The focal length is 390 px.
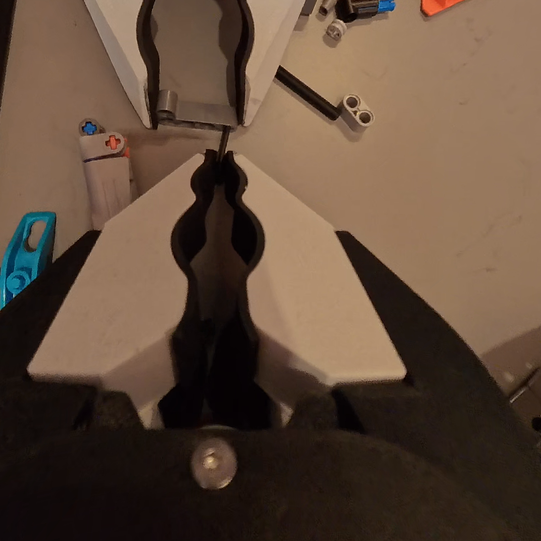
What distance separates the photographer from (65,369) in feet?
0.211

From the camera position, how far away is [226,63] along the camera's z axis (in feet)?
0.491

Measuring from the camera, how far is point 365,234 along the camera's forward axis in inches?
6.28

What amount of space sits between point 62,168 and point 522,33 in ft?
0.678

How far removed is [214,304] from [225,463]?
9.3cm

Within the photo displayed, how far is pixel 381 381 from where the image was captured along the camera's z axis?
7.1 centimetres

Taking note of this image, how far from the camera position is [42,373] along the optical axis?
64 mm

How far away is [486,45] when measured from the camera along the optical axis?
0.557 feet

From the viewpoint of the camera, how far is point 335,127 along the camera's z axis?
158mm

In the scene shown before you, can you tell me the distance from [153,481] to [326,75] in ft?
0.511

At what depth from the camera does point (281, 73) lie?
0.491ft

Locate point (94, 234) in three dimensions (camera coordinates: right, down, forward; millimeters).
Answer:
(-42, -9, 88)

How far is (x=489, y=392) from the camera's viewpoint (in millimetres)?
72

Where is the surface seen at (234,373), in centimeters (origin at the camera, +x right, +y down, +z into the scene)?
(-1.4, 3.5, 15.0)

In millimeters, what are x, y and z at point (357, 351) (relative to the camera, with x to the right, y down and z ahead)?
(14, 13, 74)
